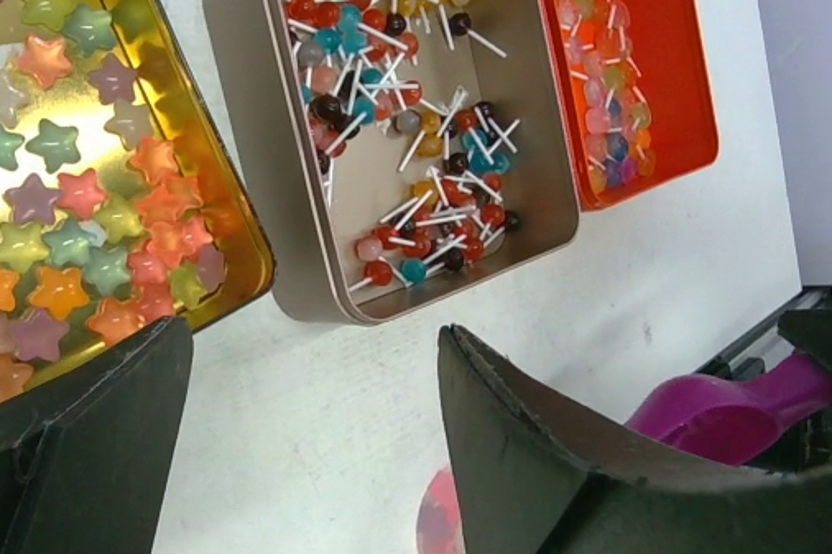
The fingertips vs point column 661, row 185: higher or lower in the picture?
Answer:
lower
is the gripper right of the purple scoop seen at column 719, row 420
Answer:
no
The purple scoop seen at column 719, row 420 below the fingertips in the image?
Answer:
yes
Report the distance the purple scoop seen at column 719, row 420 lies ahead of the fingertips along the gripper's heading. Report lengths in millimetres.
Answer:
64
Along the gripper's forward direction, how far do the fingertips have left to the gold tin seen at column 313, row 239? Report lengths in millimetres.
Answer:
105
